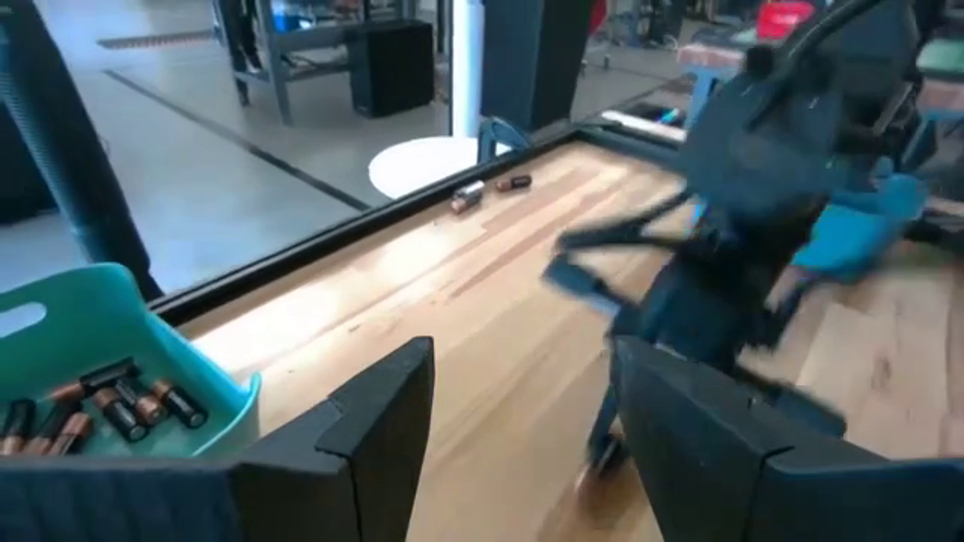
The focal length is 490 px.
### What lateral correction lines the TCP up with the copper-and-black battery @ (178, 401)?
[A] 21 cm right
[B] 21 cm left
B

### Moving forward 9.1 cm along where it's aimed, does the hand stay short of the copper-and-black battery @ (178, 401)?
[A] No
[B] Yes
B

